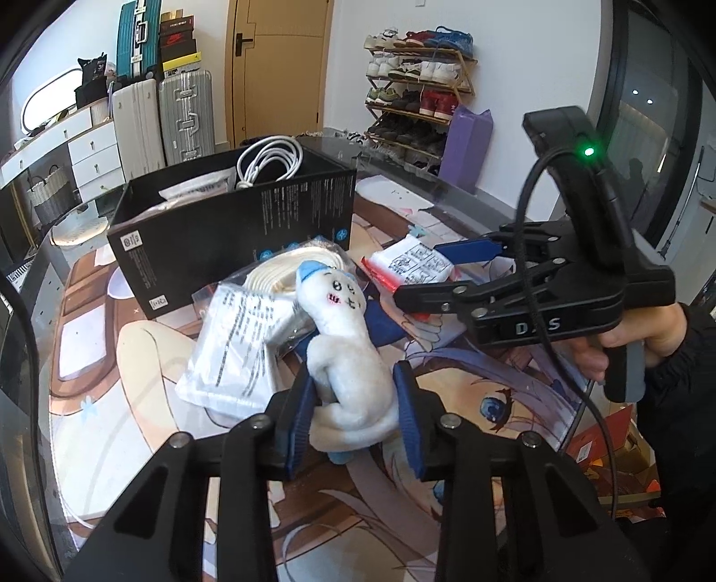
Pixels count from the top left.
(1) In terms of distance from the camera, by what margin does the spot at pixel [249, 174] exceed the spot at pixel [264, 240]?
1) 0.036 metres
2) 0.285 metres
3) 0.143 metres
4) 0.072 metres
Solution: 1
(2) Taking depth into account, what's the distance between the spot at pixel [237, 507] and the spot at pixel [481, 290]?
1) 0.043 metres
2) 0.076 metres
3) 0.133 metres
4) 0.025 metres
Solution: 3
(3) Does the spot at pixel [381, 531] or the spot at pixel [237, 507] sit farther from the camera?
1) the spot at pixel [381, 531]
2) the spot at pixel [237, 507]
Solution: 1
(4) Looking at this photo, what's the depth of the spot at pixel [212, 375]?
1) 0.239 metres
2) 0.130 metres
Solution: 2
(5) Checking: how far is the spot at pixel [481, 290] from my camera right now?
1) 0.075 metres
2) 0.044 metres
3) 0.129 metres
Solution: 3
